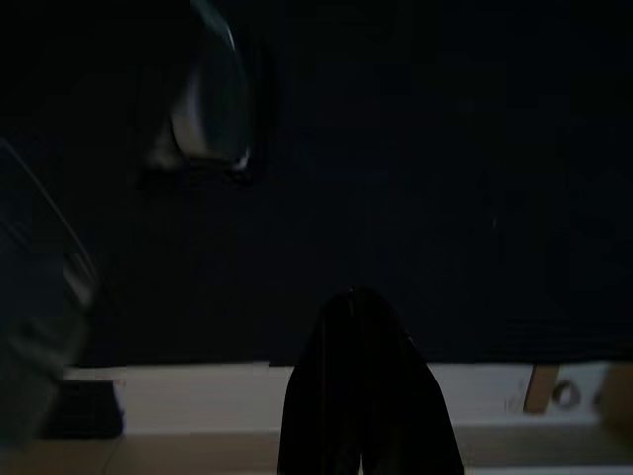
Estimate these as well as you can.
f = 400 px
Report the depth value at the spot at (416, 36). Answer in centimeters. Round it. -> 54 cm.
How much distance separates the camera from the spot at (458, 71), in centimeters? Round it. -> 55 cm.
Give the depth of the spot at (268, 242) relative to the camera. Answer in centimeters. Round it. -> 63 cm.
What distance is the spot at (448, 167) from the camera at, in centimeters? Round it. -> 59 cm.
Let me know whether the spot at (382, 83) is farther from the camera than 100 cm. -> Nope.
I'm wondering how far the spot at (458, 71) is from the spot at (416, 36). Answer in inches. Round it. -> 3 in.
